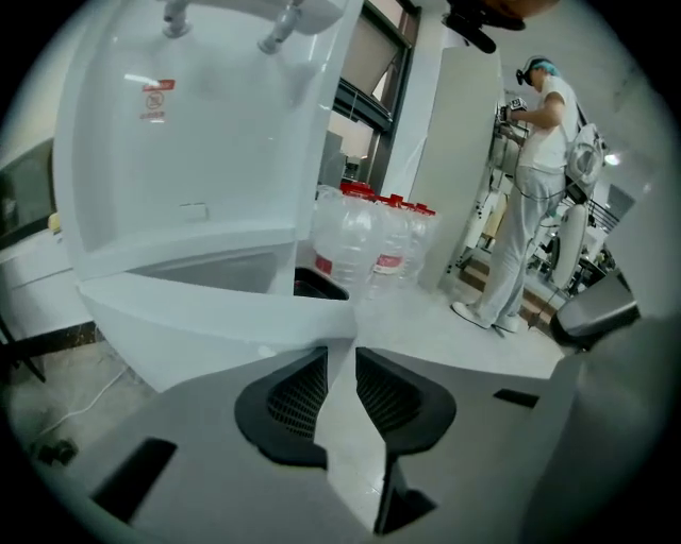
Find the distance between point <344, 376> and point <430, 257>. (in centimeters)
Around 91.7 centimeters.

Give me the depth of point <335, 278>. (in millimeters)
The depth is 573 millimeters.

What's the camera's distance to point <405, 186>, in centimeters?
103.5 centimeters, roughly.

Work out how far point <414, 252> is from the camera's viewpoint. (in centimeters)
Around 88.1 centimeters.

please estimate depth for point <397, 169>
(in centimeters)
The camera is 104.8 centimeters from point <397, 169>.

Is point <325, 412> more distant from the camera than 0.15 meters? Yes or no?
Yes.

